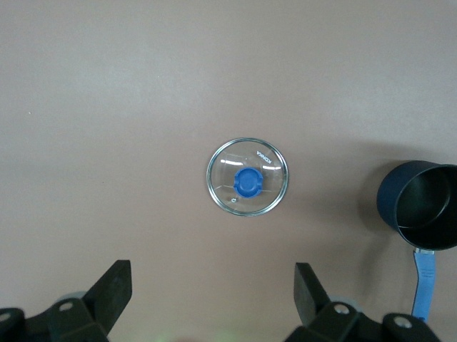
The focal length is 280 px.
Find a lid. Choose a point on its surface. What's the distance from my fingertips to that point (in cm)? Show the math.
Where the fingertips would meet: pixel (213, 278), depth ≈ 16.4 cm
Lid: pixel (248, 176), depth ≈ 53.3 cm
Forward = object depth - fingertip depth = 53.3 - 16.4 = 36.9 cm
Right of the fingertips ≈ 4.4 cm
Down from the fingertips ≈ -5.8 cm
Straight-line distance = √(forward² + right² + down²) = √(36.9² + 4.4² + (-5.8)²) = 37.6 cm
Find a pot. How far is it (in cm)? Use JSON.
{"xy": [421, 206], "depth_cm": 57.9}
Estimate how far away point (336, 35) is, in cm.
53.6
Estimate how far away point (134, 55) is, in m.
0.552
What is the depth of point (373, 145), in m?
0.577
